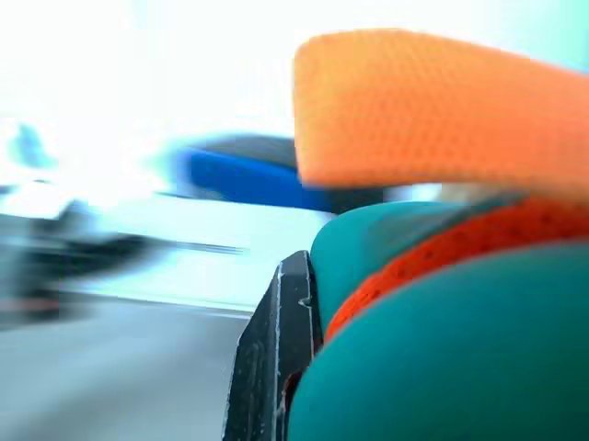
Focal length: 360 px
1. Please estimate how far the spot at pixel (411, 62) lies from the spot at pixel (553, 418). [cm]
10.0 cm
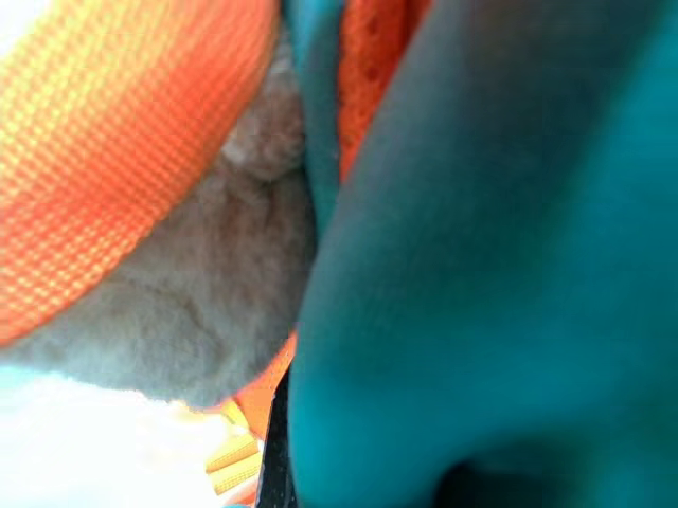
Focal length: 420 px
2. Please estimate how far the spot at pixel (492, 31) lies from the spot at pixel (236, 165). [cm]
3.9 cm
